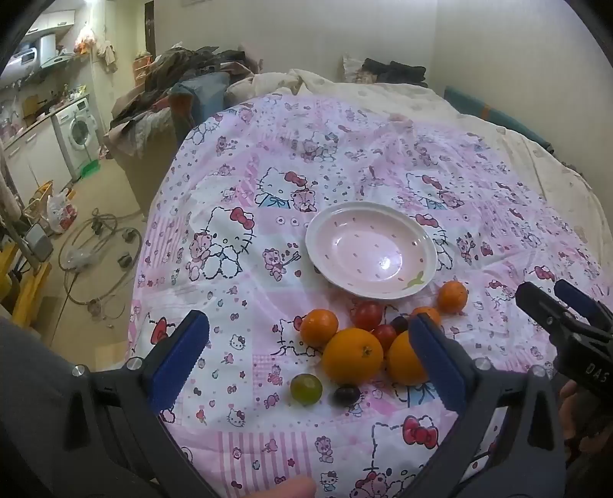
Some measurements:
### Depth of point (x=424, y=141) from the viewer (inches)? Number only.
25.4

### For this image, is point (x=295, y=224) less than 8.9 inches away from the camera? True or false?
False

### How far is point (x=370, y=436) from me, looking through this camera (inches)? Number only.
6.5

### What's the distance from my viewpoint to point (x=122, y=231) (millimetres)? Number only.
1012

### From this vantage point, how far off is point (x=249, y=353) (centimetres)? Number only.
22.3

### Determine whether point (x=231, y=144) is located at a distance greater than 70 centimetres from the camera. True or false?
False

